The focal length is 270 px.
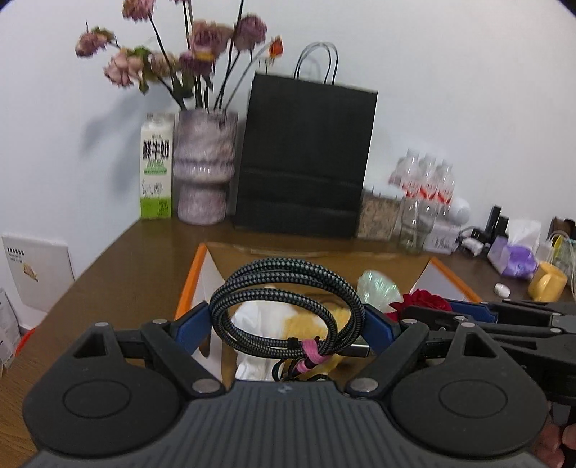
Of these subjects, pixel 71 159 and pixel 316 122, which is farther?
pixel 71 159

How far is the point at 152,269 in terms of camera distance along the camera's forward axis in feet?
1.23

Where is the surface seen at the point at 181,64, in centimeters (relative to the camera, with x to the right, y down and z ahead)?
(-17.1, -29.0, 34.9)

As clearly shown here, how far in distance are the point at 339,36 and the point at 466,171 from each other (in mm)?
526

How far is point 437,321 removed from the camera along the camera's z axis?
0.485 ft

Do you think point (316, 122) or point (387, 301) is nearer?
point (387, 301)

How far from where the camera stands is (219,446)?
0.126 ft

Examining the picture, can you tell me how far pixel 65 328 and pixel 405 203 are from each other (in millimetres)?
662

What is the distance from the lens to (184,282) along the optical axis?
1.171ft

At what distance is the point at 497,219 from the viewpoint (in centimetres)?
70.5

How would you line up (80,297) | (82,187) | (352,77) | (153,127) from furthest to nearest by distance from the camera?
(82,187) > (352,77) > (153,127) > (80,297)

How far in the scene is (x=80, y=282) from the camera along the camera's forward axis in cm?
30.3

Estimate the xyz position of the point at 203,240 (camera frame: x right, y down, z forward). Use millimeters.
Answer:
(-154, -2, 492)

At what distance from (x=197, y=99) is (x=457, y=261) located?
0.67 metres

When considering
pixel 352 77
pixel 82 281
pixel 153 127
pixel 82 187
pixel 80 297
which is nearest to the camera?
pixel 80 297

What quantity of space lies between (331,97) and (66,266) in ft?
3.05

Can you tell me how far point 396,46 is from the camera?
0.51 m

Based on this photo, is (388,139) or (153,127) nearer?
(153,127)

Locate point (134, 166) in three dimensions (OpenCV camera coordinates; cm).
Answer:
(-38.9, -19.1, 59.4)

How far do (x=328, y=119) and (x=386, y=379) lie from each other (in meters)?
0.51

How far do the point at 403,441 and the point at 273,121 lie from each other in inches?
20.78

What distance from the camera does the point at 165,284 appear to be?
13.55 inches

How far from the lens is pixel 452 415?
41 millimetres
